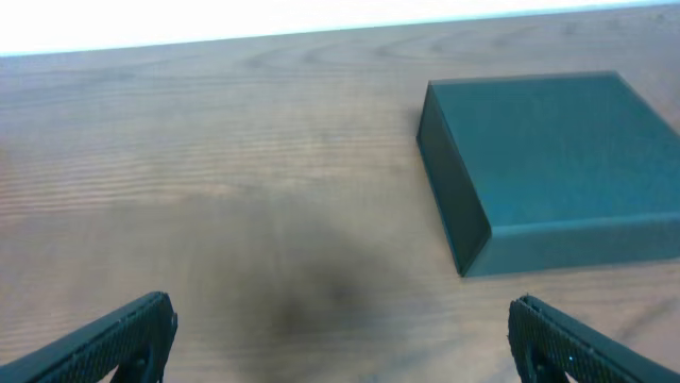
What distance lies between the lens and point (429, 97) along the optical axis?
0.346 meters

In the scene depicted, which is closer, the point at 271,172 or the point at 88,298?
the point at 88,298

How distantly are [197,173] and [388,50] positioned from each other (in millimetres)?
342

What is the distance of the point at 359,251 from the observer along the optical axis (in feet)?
1.048

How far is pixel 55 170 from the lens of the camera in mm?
383

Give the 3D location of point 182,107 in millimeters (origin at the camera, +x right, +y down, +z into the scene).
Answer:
(-211, -110, 450)

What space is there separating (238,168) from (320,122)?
116mm

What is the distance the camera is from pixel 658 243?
0.277 meters

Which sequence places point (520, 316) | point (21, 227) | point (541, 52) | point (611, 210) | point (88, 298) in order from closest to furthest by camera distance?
point (520, 316) → point (611, 210) → point (88, 298) → point (21, 227) → point (541, 52)

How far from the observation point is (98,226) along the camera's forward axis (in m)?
0.338

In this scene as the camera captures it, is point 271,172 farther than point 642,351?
Yes

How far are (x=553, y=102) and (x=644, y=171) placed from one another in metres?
0.095

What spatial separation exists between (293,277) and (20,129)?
409mm

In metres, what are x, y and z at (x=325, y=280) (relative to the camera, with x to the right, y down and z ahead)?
(-0.015, 0.077, 0.303)

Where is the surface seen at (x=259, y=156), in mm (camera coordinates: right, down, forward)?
(-95, -40, 395)

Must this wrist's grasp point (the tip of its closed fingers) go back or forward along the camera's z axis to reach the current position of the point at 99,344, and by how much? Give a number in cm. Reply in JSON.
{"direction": "back", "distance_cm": 2.8}

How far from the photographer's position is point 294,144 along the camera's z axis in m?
0.407

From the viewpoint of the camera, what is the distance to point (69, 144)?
410 mm

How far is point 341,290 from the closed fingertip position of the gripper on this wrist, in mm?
207

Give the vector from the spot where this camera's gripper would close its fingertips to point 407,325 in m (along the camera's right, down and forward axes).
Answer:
(0.053, 0.073, 0.183)

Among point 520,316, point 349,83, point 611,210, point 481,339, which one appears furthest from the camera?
point 349,83

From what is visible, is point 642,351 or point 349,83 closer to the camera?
point 642,351

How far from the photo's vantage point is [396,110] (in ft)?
1.459

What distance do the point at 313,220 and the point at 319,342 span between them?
11.4cm

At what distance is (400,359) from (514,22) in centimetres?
58.2

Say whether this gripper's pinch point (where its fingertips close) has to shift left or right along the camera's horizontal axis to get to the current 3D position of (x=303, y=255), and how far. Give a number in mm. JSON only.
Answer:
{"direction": "left", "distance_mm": 35}

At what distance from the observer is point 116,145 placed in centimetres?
40.8
